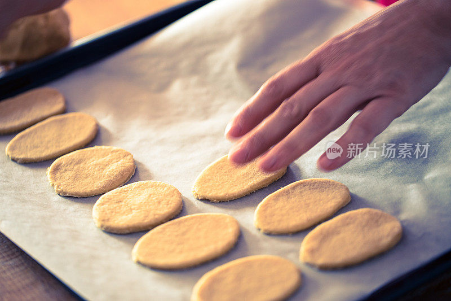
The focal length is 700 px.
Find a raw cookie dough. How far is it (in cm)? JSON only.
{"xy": [186, 241], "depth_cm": 45.9}
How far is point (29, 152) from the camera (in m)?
0.567
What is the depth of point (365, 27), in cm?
51.0
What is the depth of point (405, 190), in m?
0.490
